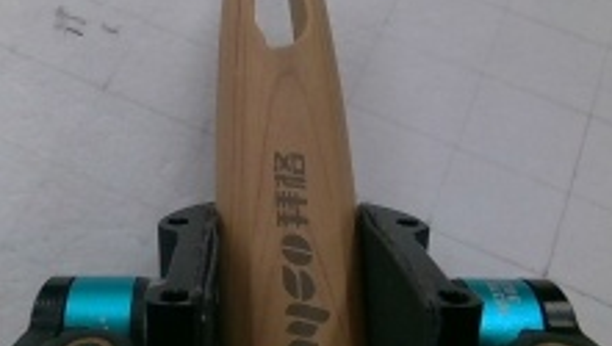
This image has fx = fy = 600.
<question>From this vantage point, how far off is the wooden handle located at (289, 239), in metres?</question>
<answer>Approx. 0.081 metres</answer>
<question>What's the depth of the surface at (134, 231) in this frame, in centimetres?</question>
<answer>Approx. 11.2 centimetres</answer>
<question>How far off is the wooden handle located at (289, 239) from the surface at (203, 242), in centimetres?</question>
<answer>Approx. 1.2 centimetres</answer>
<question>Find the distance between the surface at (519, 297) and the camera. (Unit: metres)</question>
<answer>Approx. 0.078 metres</answer>
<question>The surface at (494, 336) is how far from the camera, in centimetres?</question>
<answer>Approx. 7.5 centimetres</answer>
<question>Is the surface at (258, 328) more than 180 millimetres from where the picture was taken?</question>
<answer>No</answer>
